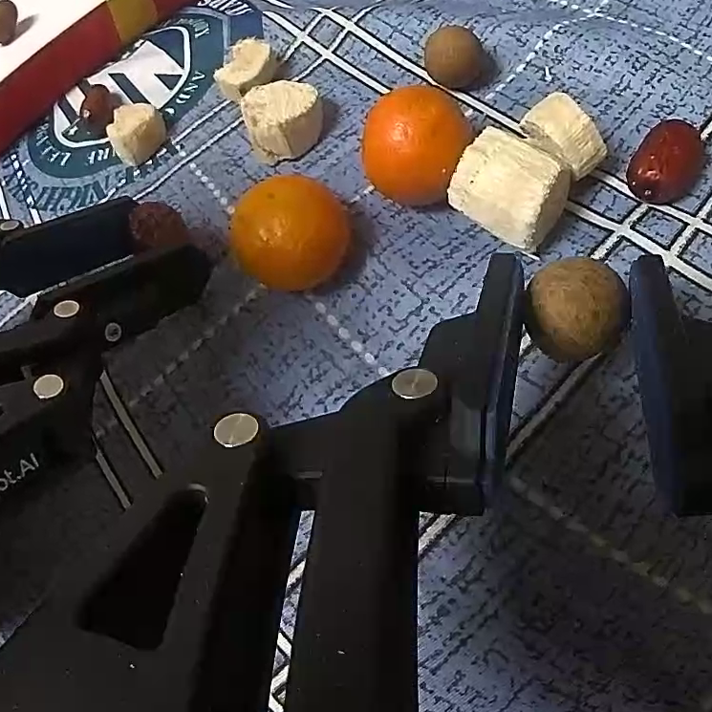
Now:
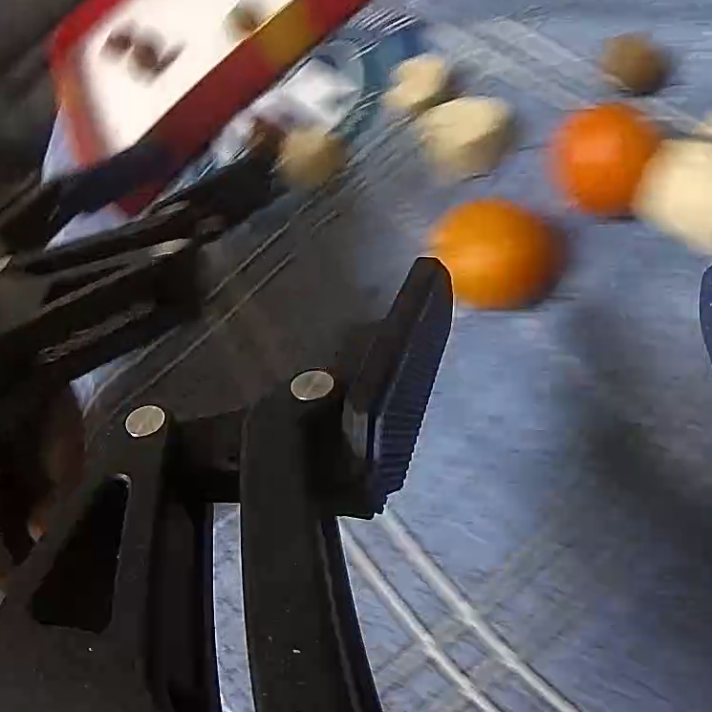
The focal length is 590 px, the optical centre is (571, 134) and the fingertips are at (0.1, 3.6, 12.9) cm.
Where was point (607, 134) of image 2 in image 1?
[409, 121]
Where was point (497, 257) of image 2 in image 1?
[287, 228]
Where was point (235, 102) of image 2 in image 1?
[73, 76]
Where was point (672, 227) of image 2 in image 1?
[471, 218]
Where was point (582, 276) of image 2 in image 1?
[376, 263]
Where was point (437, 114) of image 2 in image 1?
[254, 94]
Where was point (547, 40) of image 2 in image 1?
[381, 33]
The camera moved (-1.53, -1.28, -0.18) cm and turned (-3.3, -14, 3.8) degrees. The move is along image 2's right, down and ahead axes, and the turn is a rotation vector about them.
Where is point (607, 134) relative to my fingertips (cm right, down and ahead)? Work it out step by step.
Same point in image 1: (409, 121)
Lens distortion: too large to triangulate
Depth by eye ≈ 16.4 cm
Right of the camera = (x - centre x) · depth / focal length = (607 - 571) · 16.4 / 590 = 1.0 cm
Down from the camera = (y - centre y) · depth / focal length = (134 - 134) · 16.4 / 590 = 0.0 cm
From the fingertips = (right, down, depth) - fingertips = (1.0, 0.0, 16.4) - (0.1, 3.6, 12.9) = (0.9, -3.6, 3.5) cm
Between the fingers? no
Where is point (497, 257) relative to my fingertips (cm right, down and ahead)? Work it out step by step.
Same point in image 1: (287, 228)
Lens distortion: too large to triangulate
Depth by eye ≈ 15.2 cm
Right of the camera = (x - centre x) · depth / focal length = (497 - 571) · 15.2 / 590 = -1.9 cm
Down from the camera = (y - centre y) · depth / focal length = (257 - 134) · 15.2 / 590 = 3.2 cm
From the fingertips = (right, down, depth) - fingertips = (-1.9, 3.2, 15.2) - (0.1, 3.6, 12.9) = (-2.0, -0.4, 2.3) cm
Between the fingers? no
